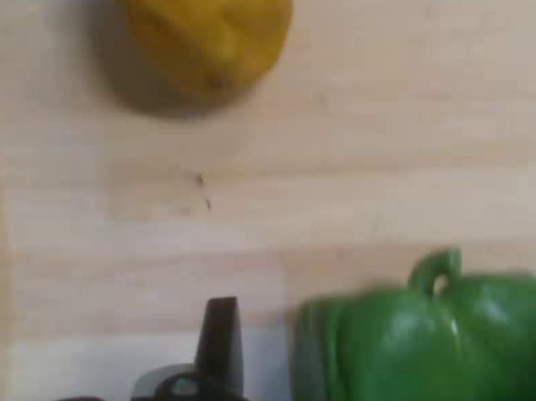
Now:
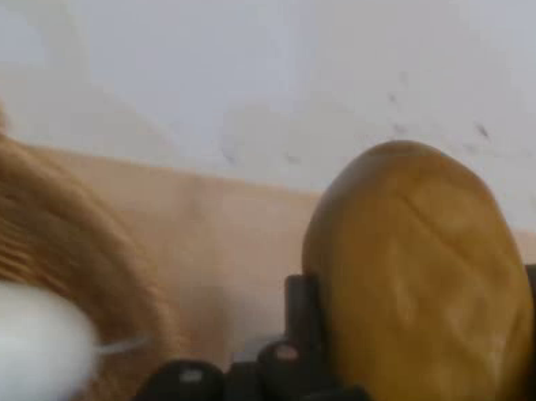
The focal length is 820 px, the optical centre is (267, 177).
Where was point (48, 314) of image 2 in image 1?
out of view
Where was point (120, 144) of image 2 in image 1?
out of view
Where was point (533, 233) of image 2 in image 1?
out of view
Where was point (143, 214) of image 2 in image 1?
out of view
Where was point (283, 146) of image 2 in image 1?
out of view
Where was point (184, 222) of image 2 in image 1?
out of view
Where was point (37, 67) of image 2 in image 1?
out of view
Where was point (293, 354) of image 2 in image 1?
on the gripper
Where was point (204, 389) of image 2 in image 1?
on the gripper
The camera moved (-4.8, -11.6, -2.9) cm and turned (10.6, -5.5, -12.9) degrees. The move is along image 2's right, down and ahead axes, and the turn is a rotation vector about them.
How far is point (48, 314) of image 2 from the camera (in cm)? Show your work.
Match in image 1: out of view, so can't triangulate
Estimated depth ≈ 29.8 cm
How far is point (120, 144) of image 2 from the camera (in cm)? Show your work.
Match in image 1: out of view, so can't triangulate
Estimated depth ≈ 38.1 cm
